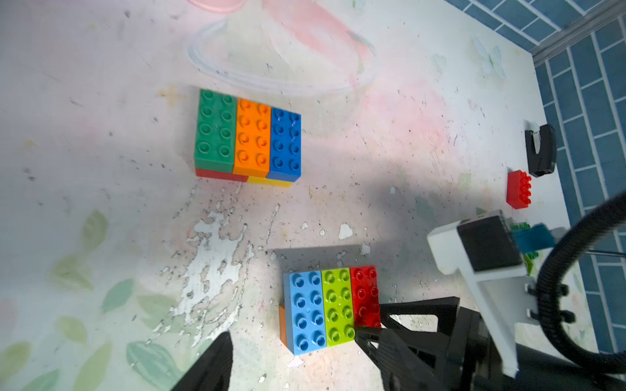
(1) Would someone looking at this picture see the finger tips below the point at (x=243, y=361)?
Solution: No
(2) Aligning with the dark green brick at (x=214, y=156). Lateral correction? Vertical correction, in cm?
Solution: 7.8 cm to the left, then 4.1 cm up
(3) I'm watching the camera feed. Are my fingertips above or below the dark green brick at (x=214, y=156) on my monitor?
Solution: Below
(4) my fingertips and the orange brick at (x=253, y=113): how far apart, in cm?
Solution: 18.4 cm
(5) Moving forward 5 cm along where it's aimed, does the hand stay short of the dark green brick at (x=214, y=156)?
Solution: Yes
